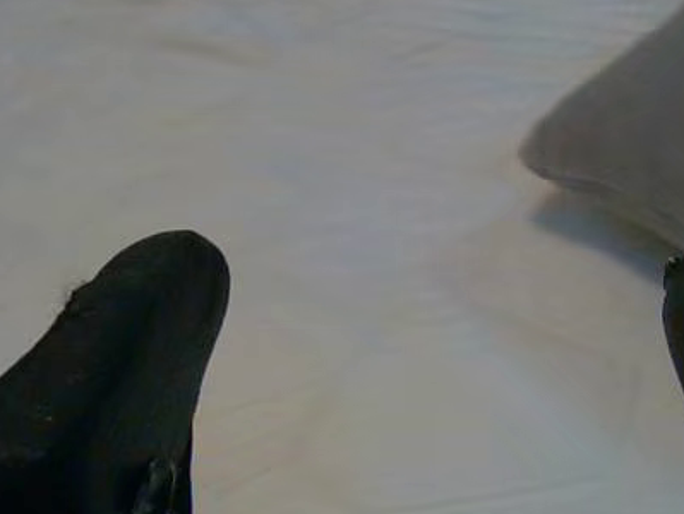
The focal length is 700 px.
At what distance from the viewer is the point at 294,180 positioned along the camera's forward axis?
16.41 inches

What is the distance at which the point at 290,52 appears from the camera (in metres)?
0.52

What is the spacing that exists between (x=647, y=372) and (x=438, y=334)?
0.09 meters

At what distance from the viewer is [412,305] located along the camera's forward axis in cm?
33.3

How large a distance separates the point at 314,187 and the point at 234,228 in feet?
0.17

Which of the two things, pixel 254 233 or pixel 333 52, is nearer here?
pixel 254 233

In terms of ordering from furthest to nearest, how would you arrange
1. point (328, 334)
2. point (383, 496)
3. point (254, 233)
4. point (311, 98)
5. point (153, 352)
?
point (311, 98) > point (254, 233) > point (328, 334) > point (383, 496) > point (153, 352)

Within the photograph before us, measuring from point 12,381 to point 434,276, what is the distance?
0.28 meters

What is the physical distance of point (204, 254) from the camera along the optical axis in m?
0.10

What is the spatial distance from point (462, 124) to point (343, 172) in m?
0.08

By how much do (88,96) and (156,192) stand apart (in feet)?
0.50

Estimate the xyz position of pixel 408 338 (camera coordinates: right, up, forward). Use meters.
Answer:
(0.031, -0.038, 0.322)

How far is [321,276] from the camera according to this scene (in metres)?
0.36

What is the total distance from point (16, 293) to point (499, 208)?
10.79 inches

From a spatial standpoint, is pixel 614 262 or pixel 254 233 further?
pixel 254 233

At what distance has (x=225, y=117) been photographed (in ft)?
1.57

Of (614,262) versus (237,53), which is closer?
(614,262)

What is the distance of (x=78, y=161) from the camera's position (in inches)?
19.14

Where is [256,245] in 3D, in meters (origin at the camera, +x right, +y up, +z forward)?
(-0.047, 0.006, 0.387)

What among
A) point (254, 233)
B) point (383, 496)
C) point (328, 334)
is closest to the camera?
point (383, 496)

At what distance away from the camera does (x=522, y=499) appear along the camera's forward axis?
10.36 inches

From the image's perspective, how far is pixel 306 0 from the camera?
0.56 metres

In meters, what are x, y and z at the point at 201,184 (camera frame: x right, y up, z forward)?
(-0.086, 0.045, 0.436)
